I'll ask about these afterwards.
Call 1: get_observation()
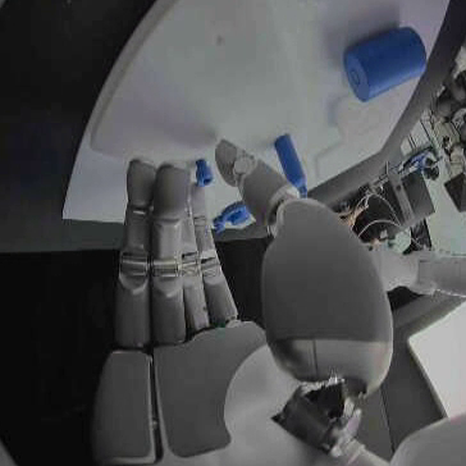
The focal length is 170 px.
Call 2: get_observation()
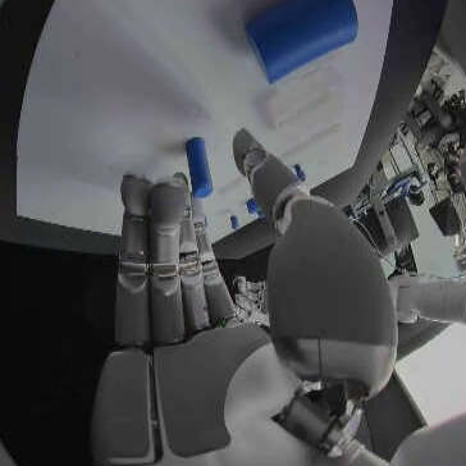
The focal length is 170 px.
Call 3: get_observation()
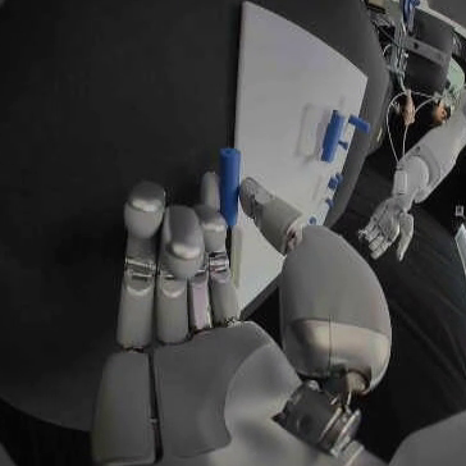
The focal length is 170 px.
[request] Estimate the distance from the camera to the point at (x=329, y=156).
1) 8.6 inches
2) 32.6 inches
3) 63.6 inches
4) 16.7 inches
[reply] 1) 8.6 inches
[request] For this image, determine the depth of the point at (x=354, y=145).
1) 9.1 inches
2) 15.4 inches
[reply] 2) 15.4 inches
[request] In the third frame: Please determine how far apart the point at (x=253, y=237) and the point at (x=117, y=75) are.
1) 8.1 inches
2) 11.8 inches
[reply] 1) 8.1 inches
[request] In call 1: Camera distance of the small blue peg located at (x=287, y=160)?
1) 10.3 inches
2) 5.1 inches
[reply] 2) 5.1 inches
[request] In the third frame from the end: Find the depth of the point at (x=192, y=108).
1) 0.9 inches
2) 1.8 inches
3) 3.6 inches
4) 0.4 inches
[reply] 3) 3.6 inches
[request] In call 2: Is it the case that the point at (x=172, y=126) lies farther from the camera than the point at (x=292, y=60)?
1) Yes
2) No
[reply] 1) Yes
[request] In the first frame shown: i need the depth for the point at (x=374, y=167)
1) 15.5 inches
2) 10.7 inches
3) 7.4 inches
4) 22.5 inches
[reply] 1) 15.5 inches
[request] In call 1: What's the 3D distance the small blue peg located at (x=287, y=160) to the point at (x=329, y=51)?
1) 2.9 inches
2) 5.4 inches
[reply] 1) 2.9 inches
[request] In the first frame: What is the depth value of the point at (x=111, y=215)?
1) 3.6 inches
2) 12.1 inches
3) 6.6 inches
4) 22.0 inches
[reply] 3) 6.6 inches
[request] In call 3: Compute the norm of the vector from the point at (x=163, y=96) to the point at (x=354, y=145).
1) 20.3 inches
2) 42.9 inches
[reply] 1) 20.3 inches
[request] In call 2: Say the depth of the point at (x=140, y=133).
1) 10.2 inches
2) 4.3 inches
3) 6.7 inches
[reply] 2) 4.3 inches
